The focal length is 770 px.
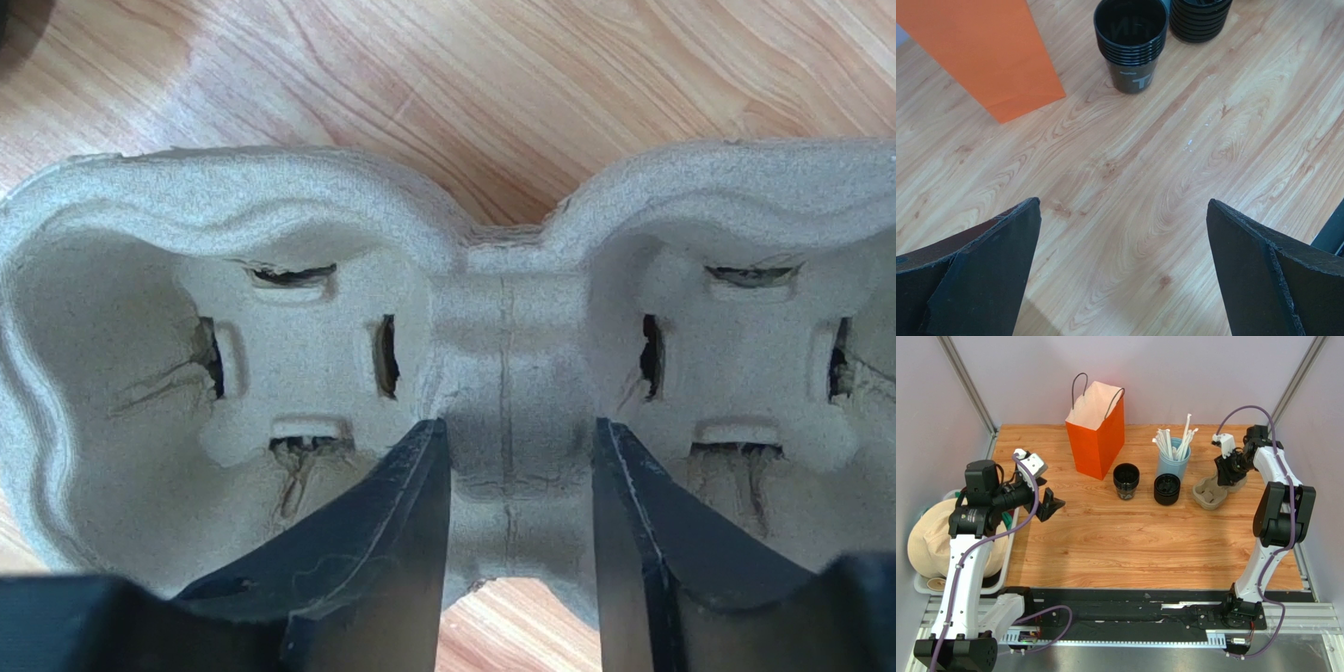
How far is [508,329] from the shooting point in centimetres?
14.3

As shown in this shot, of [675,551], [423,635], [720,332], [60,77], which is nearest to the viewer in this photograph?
[675,551]

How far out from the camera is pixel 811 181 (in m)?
0.130

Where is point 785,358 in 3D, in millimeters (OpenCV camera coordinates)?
(82, 5, 179)

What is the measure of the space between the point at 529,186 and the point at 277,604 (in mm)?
152

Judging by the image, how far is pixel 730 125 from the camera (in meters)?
0.189

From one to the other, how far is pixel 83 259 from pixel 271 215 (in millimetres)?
44

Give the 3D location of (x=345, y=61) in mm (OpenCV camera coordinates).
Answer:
(-25, -69, 199)

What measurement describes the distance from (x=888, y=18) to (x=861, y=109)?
2.1 cm

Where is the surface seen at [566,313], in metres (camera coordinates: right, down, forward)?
(0.022, -0.004, 0.141)

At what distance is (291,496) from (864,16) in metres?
0.181

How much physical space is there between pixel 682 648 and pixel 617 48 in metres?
0.159

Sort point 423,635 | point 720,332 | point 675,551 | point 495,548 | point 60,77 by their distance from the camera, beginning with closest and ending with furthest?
point 675,551
point 423,635
point 495,548
point 720,332
point 60,77

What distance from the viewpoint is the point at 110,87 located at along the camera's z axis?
210 mm

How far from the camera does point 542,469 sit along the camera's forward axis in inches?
5.95

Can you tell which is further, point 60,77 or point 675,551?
point 60,77

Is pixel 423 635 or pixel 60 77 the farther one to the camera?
pixel 60 77

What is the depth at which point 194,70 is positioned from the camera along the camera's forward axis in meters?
0.205

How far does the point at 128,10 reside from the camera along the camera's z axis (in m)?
0.203

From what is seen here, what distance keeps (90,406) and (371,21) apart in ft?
0.368

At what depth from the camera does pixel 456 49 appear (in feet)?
0.636

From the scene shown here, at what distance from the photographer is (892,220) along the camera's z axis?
132 millimetres

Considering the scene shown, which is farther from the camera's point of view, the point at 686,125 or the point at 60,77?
the point at 60,77
